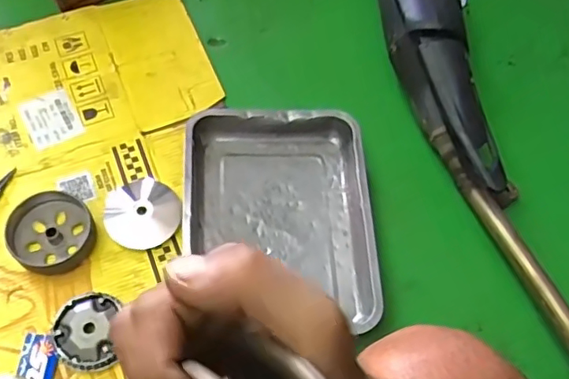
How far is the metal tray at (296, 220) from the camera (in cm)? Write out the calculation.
Edge pixels: (352, 118), (354, 334)
Actual size ≈ 30.1 cm
Size in pixels = √((354 − 352)² + (334 − 118)²) = 216 px
Focal length ≈ 570 px
Depth = focal length × actual size ÷ size in pixels = 570 × 30.1 ÷ 216 = 79.4 cm
